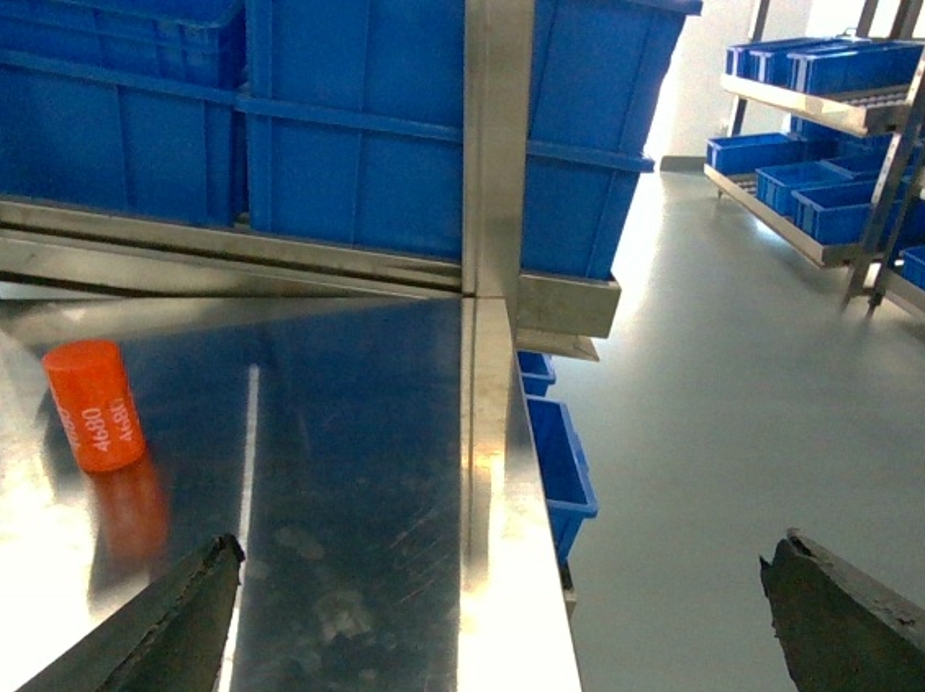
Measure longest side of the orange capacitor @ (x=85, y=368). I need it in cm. Approx. 9.2cm.
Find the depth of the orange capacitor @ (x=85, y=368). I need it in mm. Approx. 426mm.
